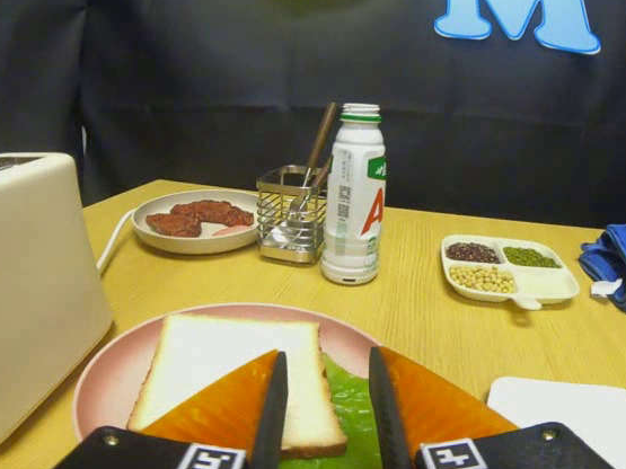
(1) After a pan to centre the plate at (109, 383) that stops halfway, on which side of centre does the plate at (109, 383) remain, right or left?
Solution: Left
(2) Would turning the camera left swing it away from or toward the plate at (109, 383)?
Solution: Toward
